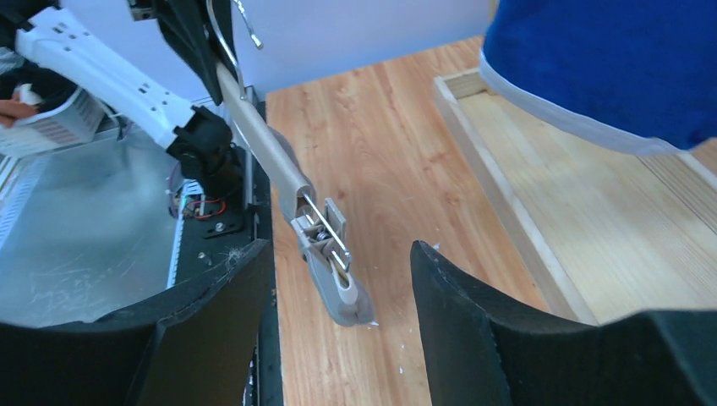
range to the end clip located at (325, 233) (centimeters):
20.8
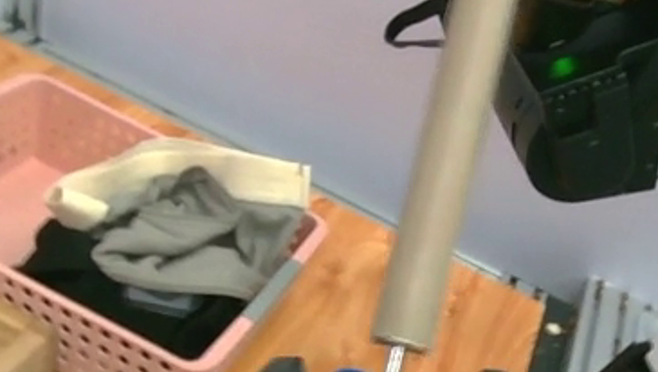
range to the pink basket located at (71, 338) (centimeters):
52.3
